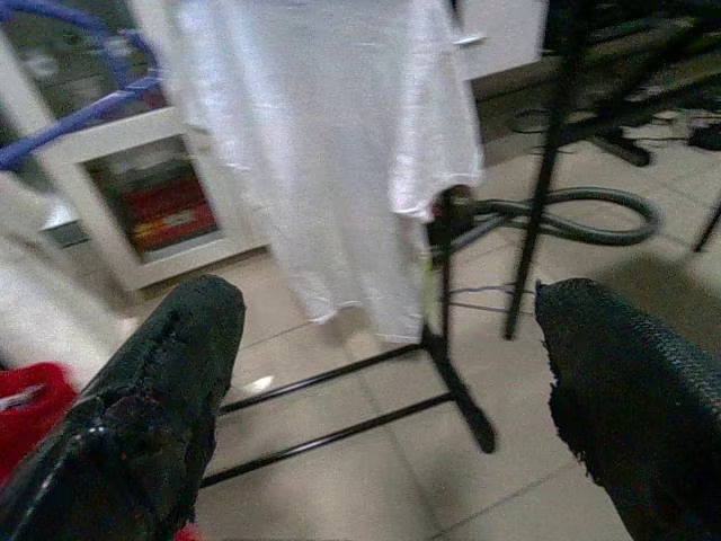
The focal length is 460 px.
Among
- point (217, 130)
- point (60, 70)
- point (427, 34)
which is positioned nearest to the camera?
point (427, 34)

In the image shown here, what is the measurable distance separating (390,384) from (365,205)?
0.455 meters

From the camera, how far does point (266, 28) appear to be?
0.525 metres

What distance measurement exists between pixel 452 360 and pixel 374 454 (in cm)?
25.4

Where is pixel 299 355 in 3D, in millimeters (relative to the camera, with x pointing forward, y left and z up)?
(1032, 140, -203)

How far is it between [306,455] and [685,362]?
0.872 metres

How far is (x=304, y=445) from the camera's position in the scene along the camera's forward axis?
86.3 centimetres

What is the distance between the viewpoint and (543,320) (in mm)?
99

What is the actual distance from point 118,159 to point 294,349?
59.1cm

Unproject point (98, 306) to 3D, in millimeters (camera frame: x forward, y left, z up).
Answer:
(528, 306, -46)

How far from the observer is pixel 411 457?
823 mm

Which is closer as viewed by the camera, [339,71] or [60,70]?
[339,71]

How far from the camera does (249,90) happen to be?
1.887 ft

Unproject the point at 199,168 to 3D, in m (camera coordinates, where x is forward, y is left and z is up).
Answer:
(1.082, 0.384, 0.233)

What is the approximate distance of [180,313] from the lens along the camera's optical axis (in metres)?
0.076

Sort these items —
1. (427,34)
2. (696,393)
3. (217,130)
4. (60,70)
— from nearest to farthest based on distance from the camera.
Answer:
(696,393), (427,34), (217,130), (60,70)

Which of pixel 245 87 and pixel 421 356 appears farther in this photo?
pixel 421 356

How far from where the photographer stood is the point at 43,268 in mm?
464

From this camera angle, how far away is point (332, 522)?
77.4cm

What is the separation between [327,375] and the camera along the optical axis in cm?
96.7

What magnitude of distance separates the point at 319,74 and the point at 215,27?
14.1 cm

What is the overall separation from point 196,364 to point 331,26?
50.2 cm

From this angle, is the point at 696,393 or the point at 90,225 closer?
the point at 696,393
